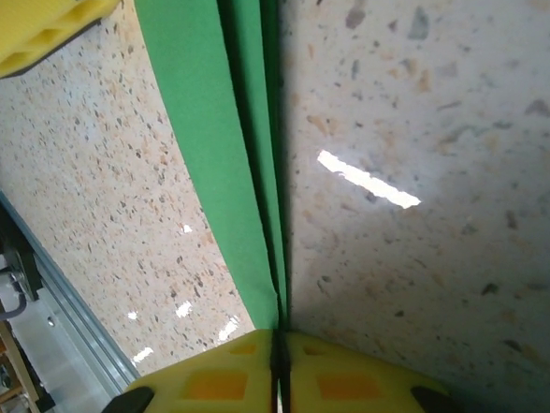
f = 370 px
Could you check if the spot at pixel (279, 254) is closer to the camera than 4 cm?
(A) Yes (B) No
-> (B) No
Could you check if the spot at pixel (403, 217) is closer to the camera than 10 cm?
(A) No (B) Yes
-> (B) Yes
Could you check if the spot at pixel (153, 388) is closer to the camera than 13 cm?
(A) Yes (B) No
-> (A) Yes
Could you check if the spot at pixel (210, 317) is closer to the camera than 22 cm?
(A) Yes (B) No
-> (A) Yes
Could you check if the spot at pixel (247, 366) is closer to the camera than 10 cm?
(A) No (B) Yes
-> (B) Yes
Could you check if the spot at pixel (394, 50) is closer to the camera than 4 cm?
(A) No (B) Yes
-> (A) No
